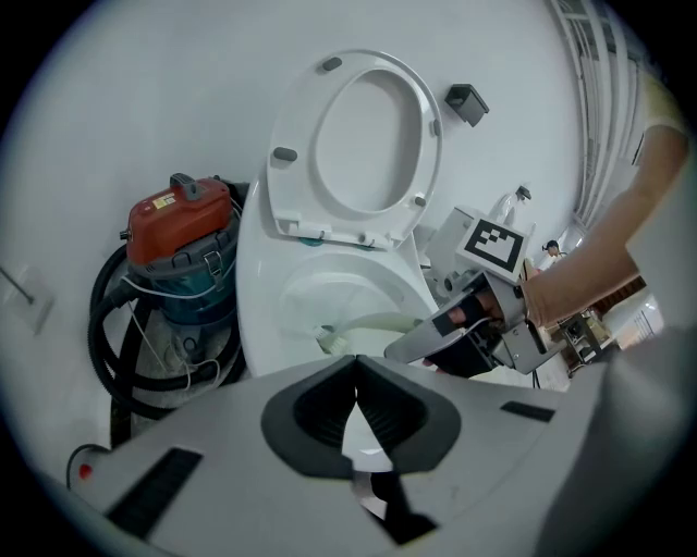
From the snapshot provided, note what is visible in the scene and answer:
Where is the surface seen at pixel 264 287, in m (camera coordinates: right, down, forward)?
(-0.129, 0.017, 0.223)

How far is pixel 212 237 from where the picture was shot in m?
0.307

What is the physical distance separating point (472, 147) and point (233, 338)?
1407 millimetres

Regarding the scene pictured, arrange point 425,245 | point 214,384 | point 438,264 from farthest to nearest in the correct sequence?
point 425,245
point 438,264
point 214,384

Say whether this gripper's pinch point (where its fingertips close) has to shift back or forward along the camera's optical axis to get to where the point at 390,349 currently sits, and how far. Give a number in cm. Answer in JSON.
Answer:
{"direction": "forward", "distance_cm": 4.6}

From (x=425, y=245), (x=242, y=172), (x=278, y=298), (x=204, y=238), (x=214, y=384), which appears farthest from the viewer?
(x=425, y=245)

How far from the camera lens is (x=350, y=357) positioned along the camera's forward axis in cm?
10.0

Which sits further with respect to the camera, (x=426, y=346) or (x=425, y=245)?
(x=425, y=245)

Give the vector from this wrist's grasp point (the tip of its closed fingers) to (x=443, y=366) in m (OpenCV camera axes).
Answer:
(0.101, 0.054, 0.057)

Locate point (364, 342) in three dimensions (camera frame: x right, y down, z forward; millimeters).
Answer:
(32, 174, 413)

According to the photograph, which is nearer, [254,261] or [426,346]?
[426,346]

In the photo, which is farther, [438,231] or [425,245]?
[425,245]

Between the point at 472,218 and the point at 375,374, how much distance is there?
0.826 m

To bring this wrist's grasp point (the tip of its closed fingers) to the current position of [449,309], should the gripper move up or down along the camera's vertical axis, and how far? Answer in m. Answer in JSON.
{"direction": "up", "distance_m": 0.022}

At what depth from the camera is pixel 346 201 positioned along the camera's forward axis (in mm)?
331

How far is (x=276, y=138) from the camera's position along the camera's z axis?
7.83 inches

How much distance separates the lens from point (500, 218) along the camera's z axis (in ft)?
1.838

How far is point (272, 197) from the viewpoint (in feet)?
0.825

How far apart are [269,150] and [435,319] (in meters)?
0.321

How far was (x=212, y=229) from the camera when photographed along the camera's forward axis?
306 millimetres

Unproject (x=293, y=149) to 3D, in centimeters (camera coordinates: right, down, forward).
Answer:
(-9.6, -20.7, 22.1)

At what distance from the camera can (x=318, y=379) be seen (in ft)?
0.240

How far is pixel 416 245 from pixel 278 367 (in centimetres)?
107.6

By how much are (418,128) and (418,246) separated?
0.858 metres

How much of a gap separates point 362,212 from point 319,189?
97 millimetres

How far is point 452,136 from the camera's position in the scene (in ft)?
1.921

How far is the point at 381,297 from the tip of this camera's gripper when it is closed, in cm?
32.3
